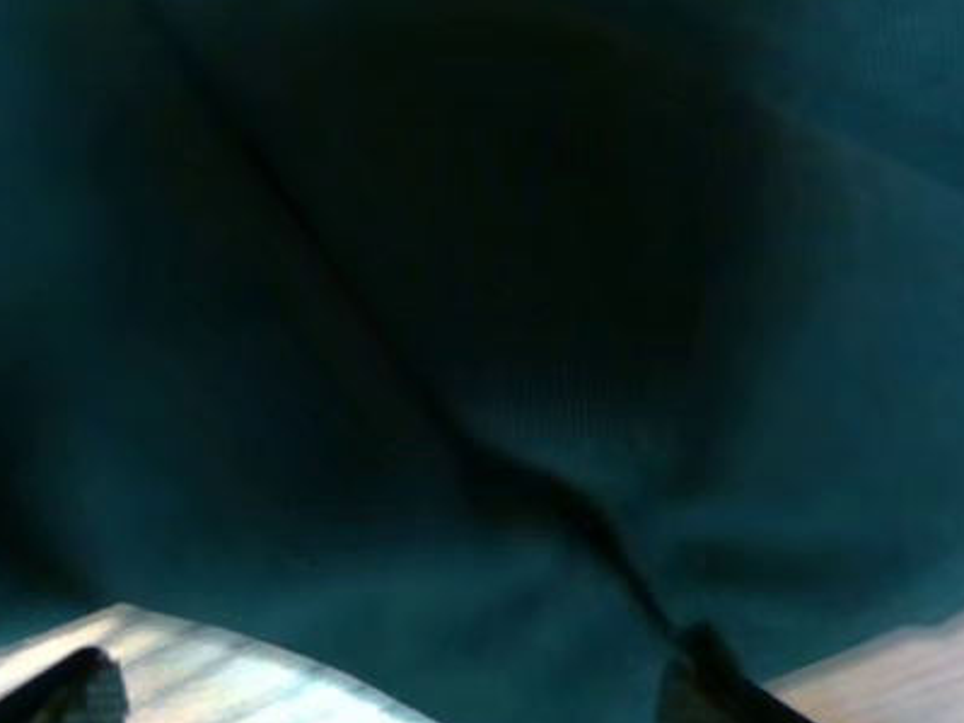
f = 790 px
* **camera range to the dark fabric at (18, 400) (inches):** 4.9
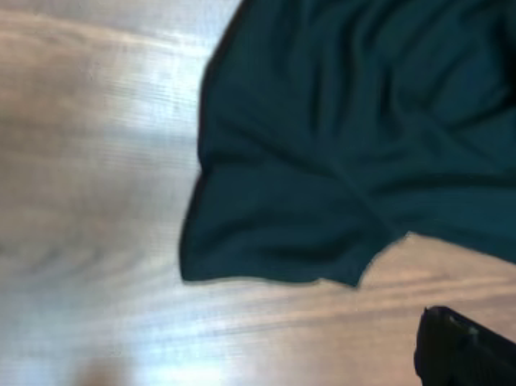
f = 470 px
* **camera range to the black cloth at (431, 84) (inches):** 14.5
